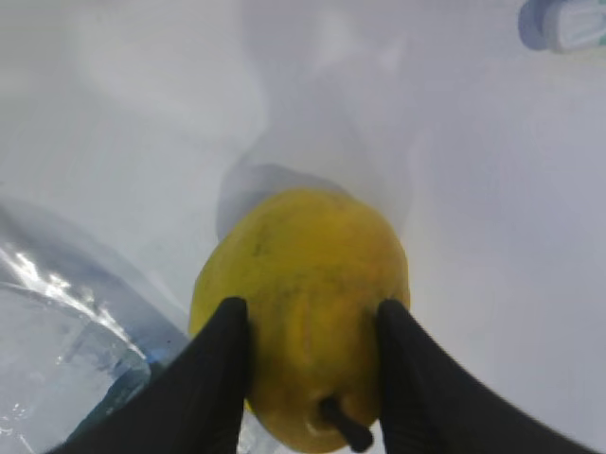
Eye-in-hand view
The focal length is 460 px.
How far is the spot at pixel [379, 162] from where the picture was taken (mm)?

163 mm

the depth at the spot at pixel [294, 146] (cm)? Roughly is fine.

16 cm

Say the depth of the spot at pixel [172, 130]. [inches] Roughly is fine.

6 in

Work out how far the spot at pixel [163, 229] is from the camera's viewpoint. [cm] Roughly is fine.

18 cm

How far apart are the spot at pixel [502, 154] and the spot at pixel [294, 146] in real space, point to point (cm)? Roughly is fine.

7 cm

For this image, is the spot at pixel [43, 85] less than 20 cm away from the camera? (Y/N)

Y

